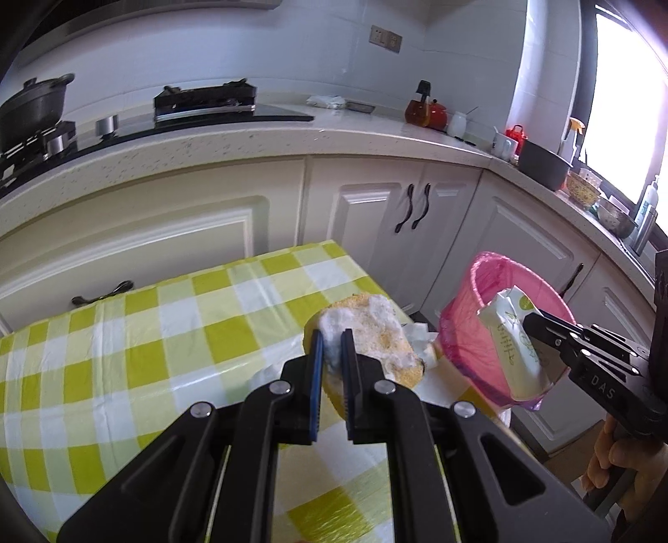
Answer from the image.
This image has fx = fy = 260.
Q1. Which of the two, pixel x=506, y=157 or the yellow sponge near x=375, y=334, is further from the camera?
A1. Pixel x=506, y=157 is more distant.

Q2. i need the depth for pixel x=261, y=343
A2. Pixel x=261, y=343 sits about 0.283 m away.

Q3. What's the camera's distance to pixel x=201, y=196?
A3. Around 0.311 m.

